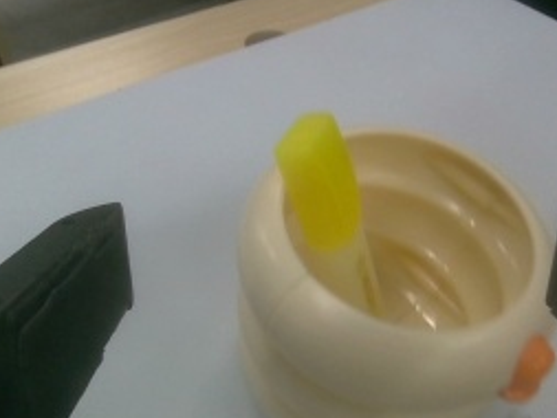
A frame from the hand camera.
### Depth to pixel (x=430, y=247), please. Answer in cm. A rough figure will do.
Close to 20 cm.

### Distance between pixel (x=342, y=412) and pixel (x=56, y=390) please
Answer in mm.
101 mm or so.

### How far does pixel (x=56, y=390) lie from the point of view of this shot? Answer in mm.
About 68 mm.

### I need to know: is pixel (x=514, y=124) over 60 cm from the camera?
no

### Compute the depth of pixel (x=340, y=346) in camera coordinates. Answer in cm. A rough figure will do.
Close to 12 cm.

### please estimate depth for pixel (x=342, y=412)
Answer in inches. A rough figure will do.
The camera is 6 in from pixel (x=342, y=412).

